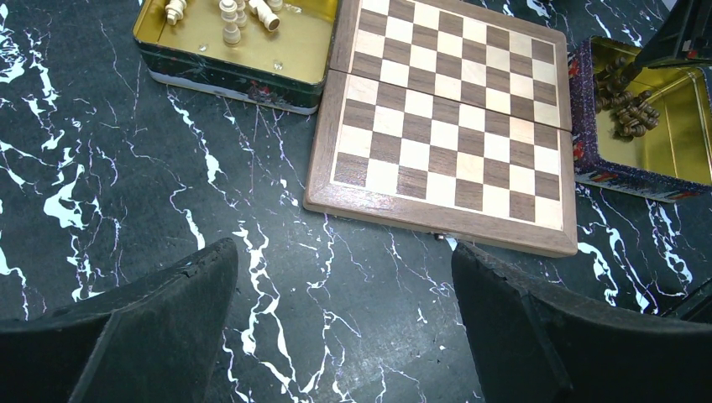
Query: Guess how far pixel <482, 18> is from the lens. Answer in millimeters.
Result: Estimated at 435 mm.
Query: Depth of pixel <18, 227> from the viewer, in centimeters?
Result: About 29.5 cm.
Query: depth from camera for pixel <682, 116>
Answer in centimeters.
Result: About 46.5 cm.
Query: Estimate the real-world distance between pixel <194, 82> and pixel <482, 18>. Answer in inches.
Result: Roughly 13.4 in in a straight line.
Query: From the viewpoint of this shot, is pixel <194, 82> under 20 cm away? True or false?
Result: False
